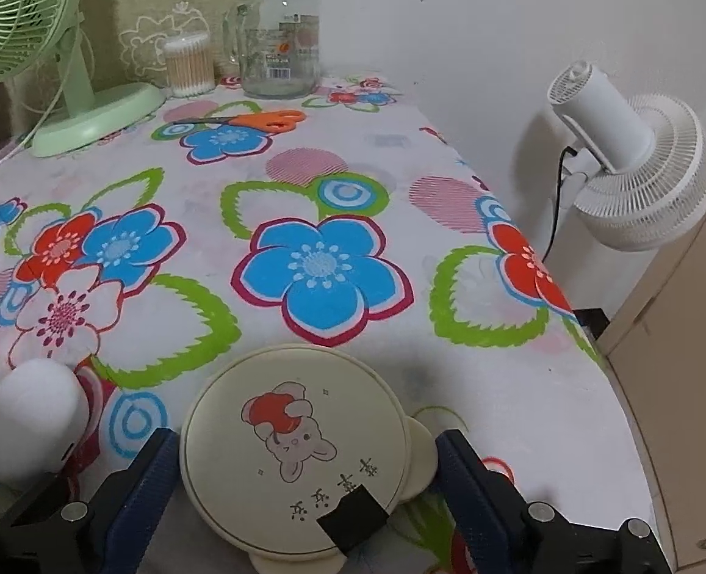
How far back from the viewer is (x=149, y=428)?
0.112 metres

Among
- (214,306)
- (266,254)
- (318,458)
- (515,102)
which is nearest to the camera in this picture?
(318,458)

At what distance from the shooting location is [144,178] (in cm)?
23.2

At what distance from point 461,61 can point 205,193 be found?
0.466 m

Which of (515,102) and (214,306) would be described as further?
(515,102)

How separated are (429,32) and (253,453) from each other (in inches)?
21.98

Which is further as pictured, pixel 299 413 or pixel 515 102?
pixel 515 102

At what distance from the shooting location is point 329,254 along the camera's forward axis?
18.2 cm

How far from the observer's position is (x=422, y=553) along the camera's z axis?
0.304 feet

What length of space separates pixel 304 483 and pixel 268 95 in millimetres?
364

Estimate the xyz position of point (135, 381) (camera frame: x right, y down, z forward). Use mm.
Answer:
(-84, 35, 125)

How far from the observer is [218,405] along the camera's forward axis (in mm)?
112

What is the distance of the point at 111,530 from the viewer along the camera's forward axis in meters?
0.055

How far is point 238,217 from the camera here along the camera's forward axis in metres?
0.200

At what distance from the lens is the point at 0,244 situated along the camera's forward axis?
182mm

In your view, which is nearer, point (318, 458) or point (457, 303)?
point (318, 458)

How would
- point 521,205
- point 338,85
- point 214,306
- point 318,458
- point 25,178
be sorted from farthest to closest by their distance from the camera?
point 521,205, point 338,85, point 25,178, point 214,306, point 318,458

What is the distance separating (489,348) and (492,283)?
0.041m

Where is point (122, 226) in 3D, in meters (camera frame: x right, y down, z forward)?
(-0.135, -0.040, 0.192)

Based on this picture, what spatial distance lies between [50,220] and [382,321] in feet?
0.776

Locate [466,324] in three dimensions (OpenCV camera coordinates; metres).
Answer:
(0.050, 0.015, 0.158)

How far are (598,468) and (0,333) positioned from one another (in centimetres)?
28.9

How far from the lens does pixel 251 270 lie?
0.171 metres
